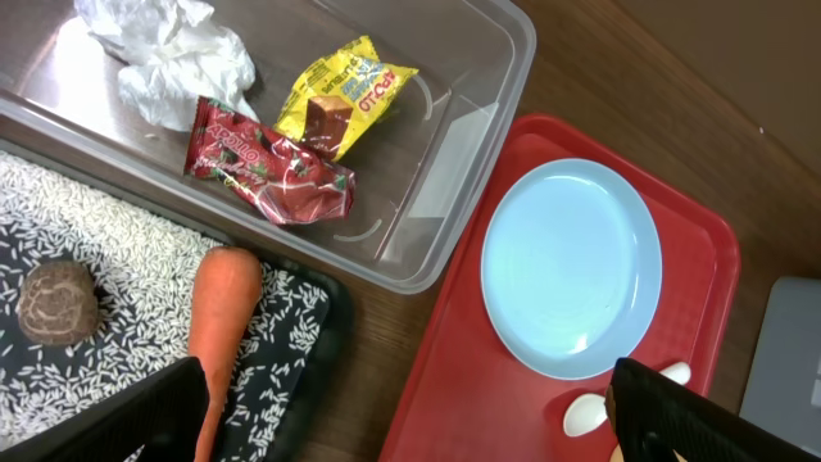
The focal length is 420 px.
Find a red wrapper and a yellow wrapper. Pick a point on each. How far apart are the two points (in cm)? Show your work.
Red wrapper: pixel (298, 186), depth ≈ 26.1 cm
Yellow wrapper: pixel (347, 89), depth ≈ 27.5 cm
Difference in the image plane ≈ 7.2 cm
Depth difference = 27.5 − 26.1 = 1.4 cm
Distance = √(difference in the image plane² + depth difference²) = √(7.2² + 1.4²) = 7.3 cm
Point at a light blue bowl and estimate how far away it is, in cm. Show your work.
Pixel: (571, 252)
Edge pixels: (571, 159), (571, 379)
Size in pixels = 379 − 159 = 220 px
Actual size ≈ 19.0 cm
Distance from the camera = focal length × actual size ÷ size in pixels = 420 × 19.0 ÷ 220 = 36.3 cm
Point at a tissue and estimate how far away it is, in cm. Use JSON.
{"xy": [186, 57], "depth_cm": 24.7}
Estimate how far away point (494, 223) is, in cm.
34.6
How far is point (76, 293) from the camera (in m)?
0.234
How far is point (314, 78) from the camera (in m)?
0.269
